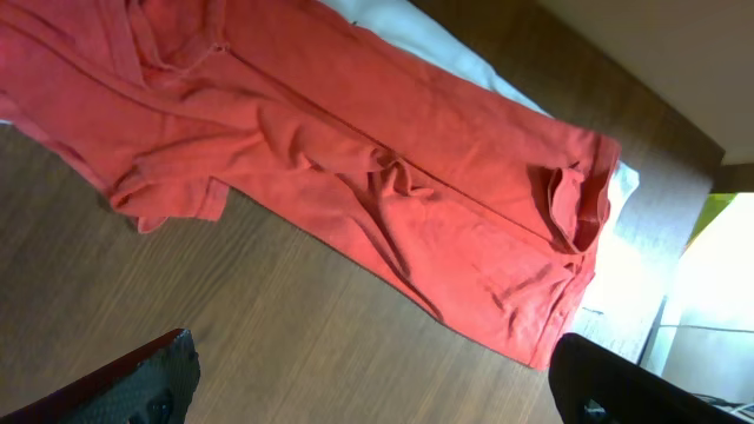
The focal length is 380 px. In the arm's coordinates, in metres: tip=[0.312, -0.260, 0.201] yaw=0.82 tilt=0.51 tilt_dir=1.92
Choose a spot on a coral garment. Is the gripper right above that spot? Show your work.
Coral garment: at (194, 98)
Where the gripper would land: (308, 258)
Error right in the image ≈ -0.083 m
Error up in the image ≈ 0.117 m
Image right, in the arm's axes = (cos(yaw), sin(yaw)) = (cos(0.82), sin(0.82)) = (0.682, 0.731)
Image up, in the arm's axes = (-sin(yaw), cos(yaw)) = (-0.731, 0.682)
Move = error right * image right + error up * image up = -0.083 * (0.682, 0.731) + 0.117 * (-0.731, 0.682) = (-0.142, 0.019) m
Target = tip + move = (0.312, -0.260) + (-0.142, 0.019) = (0.170, -0.241) m
Distance to move = sqrt((-0.142)^2 + 0.019^2) = 0.143 m
Lined up (within 0.02 m)? 0.143 >= 0.02, so no
